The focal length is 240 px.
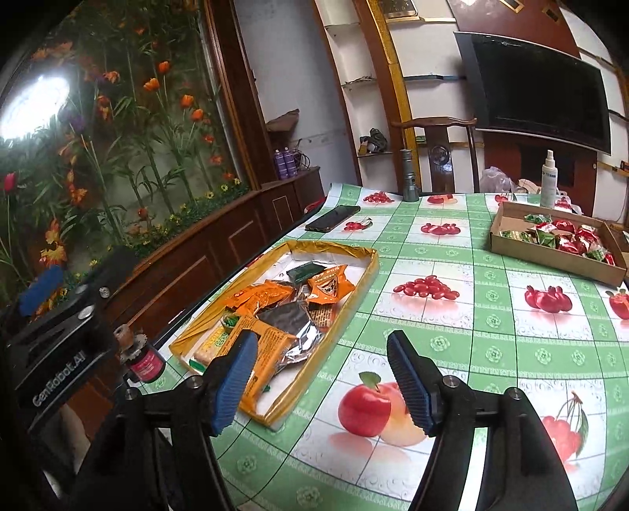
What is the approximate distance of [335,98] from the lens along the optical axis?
1464mm

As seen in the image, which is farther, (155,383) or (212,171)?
(212,171)

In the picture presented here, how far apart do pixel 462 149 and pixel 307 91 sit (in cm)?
123.1

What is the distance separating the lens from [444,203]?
59.2 centimetres

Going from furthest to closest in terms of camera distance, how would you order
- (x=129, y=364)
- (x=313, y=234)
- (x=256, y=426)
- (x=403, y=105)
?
(x=403, y=105), (x=313, y=234), (x=129, y=364), (x=256, y=426)

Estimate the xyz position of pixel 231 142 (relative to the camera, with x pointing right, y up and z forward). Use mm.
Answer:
(-569, 815, 1306)

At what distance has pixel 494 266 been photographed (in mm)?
322

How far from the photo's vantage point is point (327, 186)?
1.899m

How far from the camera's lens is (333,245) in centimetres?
41.8

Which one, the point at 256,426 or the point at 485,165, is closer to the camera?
the point at 256,426

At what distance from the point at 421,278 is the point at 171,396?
35.0 centimetres

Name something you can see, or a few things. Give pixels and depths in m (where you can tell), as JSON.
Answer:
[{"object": "silver foil bag", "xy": [291, 320], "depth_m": 0.272}, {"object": "spray bottle", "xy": [548, 179]}, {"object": "shallow yellow tray", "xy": [374, 267], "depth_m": 0.356}, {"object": "grey flashlight", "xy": [409, 175], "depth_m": 0.611}, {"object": "black phone", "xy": [332, 218], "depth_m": 0.629}]

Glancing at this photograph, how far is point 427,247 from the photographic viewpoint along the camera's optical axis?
1.375ft

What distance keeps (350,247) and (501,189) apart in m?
1.342

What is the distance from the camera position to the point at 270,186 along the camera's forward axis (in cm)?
152.4

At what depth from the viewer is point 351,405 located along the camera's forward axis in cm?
20.9

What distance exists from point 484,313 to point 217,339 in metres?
0.356

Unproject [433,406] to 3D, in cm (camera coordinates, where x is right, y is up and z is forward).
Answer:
(3.6, -4.3, 6.2)
